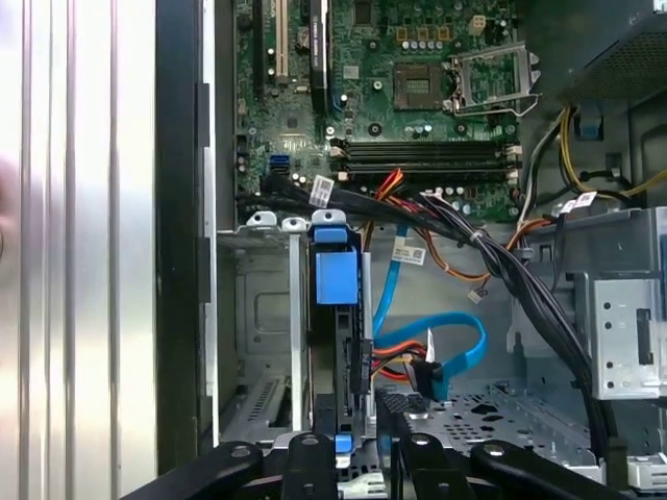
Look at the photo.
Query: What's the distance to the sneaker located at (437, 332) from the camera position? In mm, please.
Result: Sneaker not visible
Query: Point to the motherboard, then give the depth in mm.
Result: (417, 93), 358 millimetres
